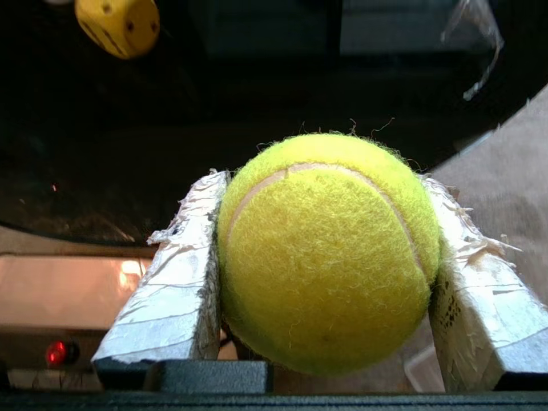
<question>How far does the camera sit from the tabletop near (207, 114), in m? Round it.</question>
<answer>Roughly 0.32 m.</answer>
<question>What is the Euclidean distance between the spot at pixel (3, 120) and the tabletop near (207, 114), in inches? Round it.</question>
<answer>Somewhere around 8 in.</answer>
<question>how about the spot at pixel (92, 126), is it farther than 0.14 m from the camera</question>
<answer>Yep.</answer>
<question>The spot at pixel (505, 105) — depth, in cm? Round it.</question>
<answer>29 cm or so.</answer>
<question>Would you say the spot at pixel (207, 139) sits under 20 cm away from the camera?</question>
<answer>Nope.</answer>
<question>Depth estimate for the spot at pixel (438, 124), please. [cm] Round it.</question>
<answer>The camera is 30 cm from the spot at pixel (438, 124).</answer>
